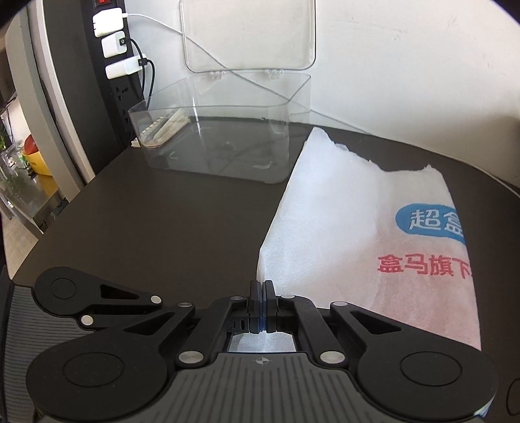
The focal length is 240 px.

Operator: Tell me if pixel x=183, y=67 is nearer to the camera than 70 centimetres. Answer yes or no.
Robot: yes
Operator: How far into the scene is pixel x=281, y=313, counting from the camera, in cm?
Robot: Maybe 9.8 centimetres.
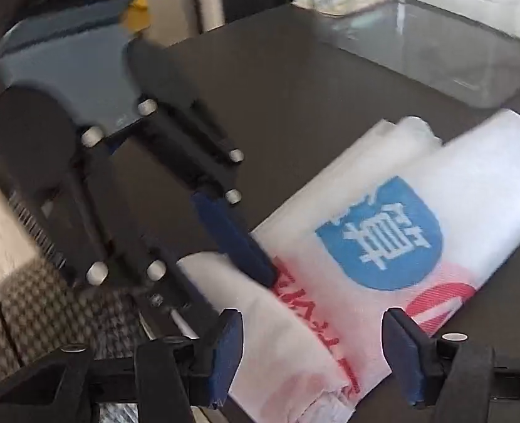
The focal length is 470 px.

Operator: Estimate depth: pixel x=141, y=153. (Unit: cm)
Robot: Depth: 38.4 centimetres.
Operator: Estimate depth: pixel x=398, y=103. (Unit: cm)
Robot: The depth is 37.5 centimetres.
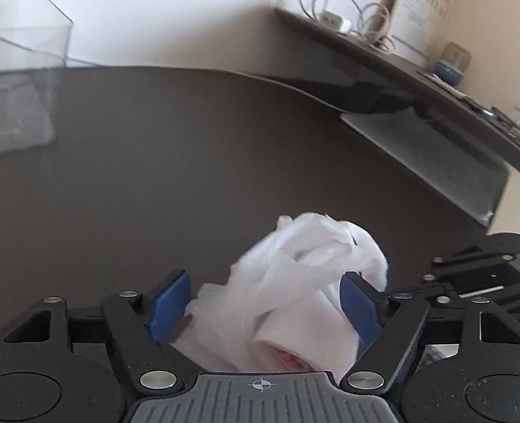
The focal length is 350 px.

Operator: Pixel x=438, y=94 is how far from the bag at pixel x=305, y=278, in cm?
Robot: Roughly 36.6 centimetres.
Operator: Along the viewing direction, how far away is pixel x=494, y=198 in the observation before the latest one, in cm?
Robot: Looks like 23.2 centimetres.
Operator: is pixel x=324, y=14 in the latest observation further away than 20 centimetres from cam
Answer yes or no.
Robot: yes
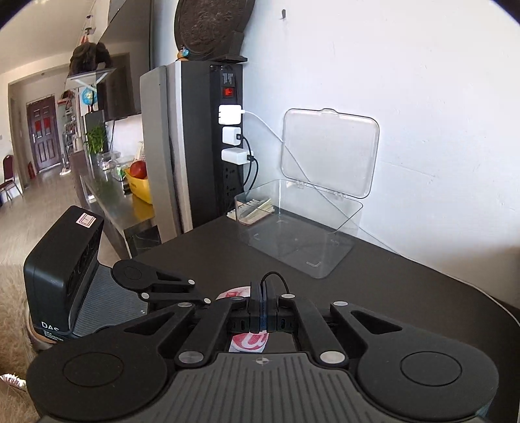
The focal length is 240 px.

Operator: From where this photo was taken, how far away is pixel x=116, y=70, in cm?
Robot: Depth: 111.7 centimetres.
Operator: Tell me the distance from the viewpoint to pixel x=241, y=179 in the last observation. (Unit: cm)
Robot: Estimated at 71.6 centimetres.
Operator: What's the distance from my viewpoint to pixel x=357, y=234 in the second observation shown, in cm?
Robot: 22.5 centimetres from the camera.
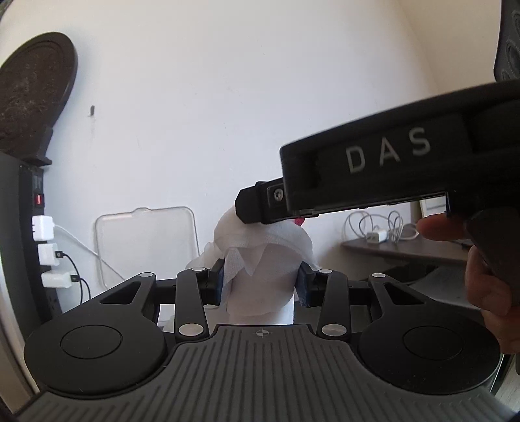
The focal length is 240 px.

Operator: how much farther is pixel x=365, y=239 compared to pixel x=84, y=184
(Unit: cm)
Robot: 25.6 centimetres, approximately.
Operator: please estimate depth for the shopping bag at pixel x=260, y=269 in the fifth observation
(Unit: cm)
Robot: Depth: 11.6 centimetres.
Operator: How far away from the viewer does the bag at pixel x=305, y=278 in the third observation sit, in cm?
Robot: Its depth is about 15.6 centimetres.
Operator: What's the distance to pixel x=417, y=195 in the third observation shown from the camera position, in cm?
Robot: Roughly 45.5 centimetres from the viewpoint.
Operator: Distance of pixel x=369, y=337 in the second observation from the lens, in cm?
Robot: Roughly 21.0 centimetres.
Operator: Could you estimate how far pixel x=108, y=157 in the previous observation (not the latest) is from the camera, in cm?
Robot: That's 169.5 centimetres.
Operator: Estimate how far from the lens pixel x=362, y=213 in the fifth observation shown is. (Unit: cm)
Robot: The depth is 75.3 centimetres.
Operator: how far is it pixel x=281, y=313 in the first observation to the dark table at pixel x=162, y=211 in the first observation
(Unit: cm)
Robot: ~22.5 centimetres
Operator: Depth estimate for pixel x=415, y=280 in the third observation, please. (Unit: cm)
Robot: Roughly 29.8 centimetres.
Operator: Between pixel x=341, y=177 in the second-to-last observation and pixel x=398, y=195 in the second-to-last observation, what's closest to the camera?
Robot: Closer: pixel x=398, y=195 in the second-to-last observation
